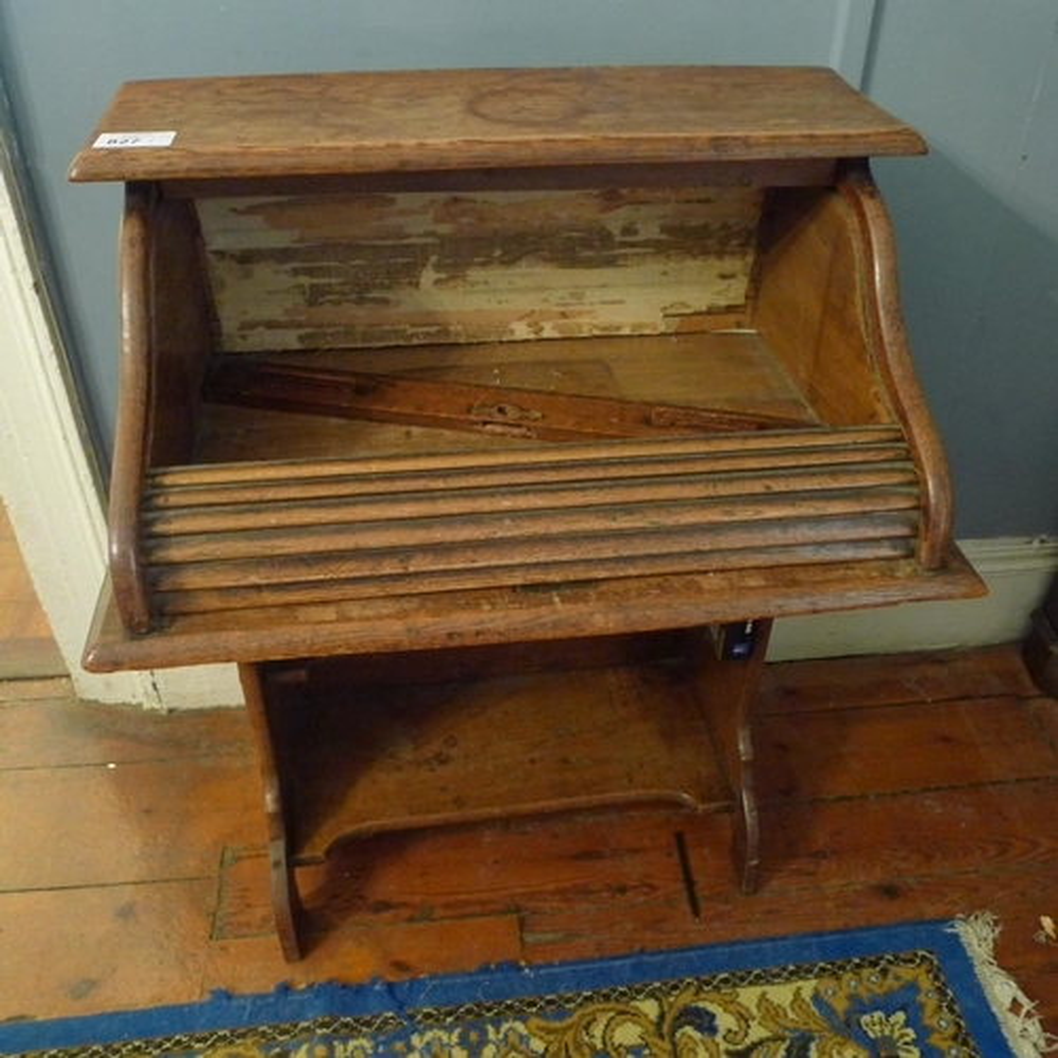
| viewer distance to the desk top surface @ (483, 123) | 4.2 feet. |
| the tambour slatted front vs the lower shelf farther | The lower shelf. |
| the point at (665, 712) distance from lens | 5.7 feet. |
| 3D distance between the lower shelf @ (487, 769) and the tambour slatted front @ (525, 517) | 1.6 feet. |
| the point at (807, 388) camera depth | 4.8 feet. |
| the point at (667, 9) camera depth | 4.8 feet. |
| the point at (775, 523) distance to camera | 4.2 feet. |
